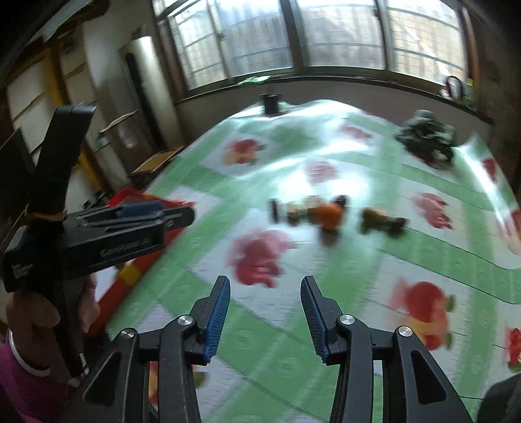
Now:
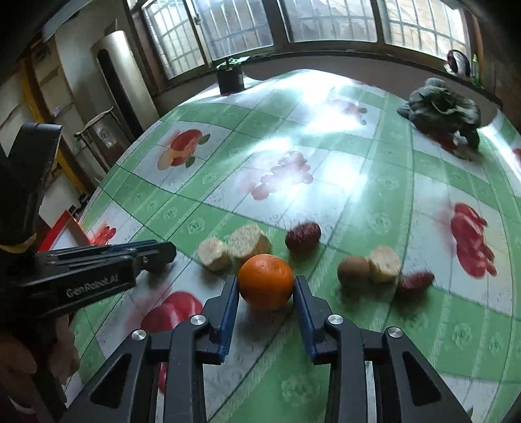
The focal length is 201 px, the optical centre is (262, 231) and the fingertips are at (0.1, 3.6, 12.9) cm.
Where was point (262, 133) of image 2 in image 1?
[301, 148]
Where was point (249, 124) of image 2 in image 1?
[291, 140]
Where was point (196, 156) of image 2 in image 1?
[256, 159]
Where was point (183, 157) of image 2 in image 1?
[246, 158]
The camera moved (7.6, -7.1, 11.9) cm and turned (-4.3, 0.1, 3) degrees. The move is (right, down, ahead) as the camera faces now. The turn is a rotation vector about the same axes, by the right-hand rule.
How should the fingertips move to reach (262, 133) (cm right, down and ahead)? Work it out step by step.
In image 1: (301, 148)
Lens distortion: too large to triangulate
Depth ≈ 28.1 cm
Right of the camera ≈ 0.1 cm
Down from the camera ≈ -15.0 cm
From the fingertips = (right, down, depth) - fingertips = (0.1, -15.0, 28.1) - (0.1, 3.6, 12.9) = (0.0, -18.6, 15.2) cm
Would the fingertips close on that exact spot? no
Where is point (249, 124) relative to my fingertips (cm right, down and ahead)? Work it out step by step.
In image 1: (291, 140)
Lens distortion: too large to triangulate
Depth ≈ 29.0 cm
Right of the camera ≈ -2.0 cm
Down from the camera ≈ -17.2 cm
From the fingertips = (right, down, depth) - fingertips = (-2.0, -17.2, 29.0) - (0.1, 3.6, 12.9) = (-2.1, -20.8, 16.1) cm
Would the fingertips close on that exact spot? no
